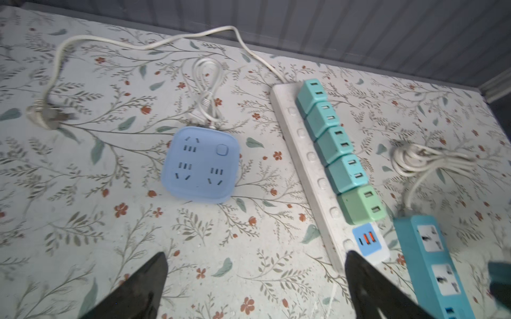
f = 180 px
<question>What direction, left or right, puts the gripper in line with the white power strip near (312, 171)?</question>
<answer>right</answer>
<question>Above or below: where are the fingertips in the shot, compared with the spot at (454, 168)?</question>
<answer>below</answer>
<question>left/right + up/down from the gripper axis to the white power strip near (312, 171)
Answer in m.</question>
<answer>0.089 metres right and 0.051 metres down</answer>
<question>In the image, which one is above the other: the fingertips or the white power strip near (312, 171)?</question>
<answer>the white power strip near (312, 171)</answer>
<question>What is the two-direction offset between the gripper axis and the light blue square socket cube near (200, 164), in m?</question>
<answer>0.073 metres left and 0.028 metres down</answer>
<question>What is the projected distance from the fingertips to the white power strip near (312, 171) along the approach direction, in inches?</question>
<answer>around 6.9 inches</answer>
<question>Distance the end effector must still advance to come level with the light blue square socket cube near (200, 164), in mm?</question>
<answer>around 157 millimetres</answer>
